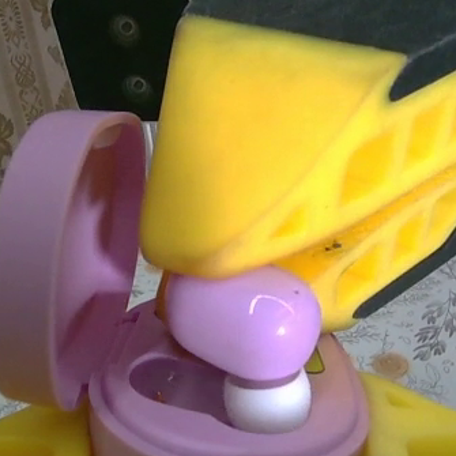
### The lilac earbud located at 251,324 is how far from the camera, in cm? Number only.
6.4

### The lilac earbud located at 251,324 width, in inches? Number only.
0.6

